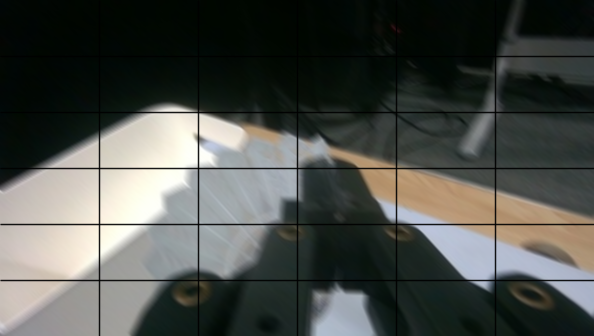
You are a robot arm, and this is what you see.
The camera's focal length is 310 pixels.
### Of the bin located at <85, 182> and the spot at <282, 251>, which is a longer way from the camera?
the bin located at <85, 182>

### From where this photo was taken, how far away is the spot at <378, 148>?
147.7 cm

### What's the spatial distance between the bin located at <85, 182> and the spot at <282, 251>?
37.9 cm

